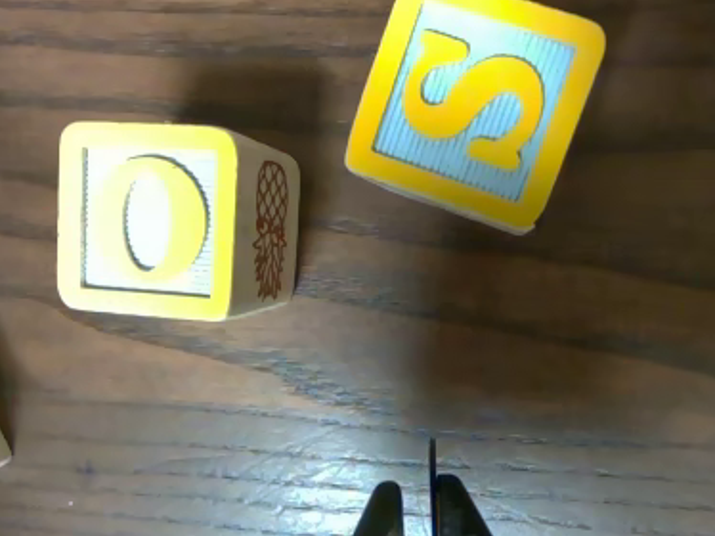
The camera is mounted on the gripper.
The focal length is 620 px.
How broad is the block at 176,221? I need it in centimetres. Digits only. 3.9
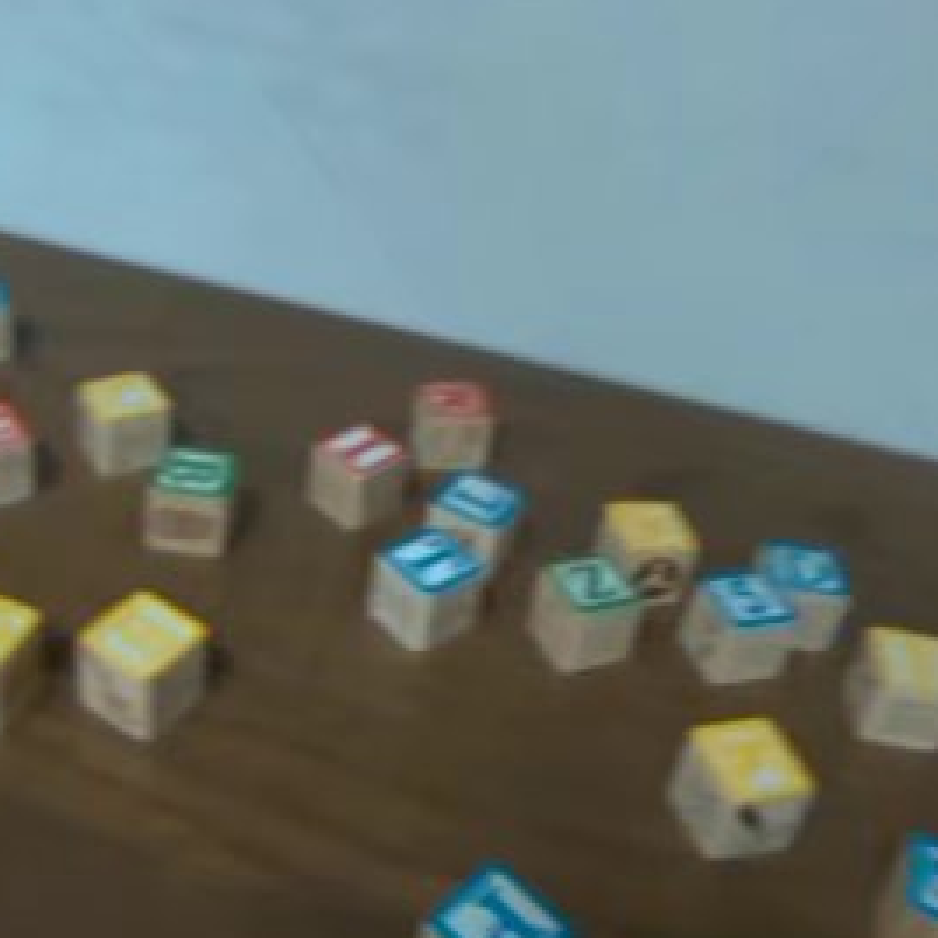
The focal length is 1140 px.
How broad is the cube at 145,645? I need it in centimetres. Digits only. 4.5
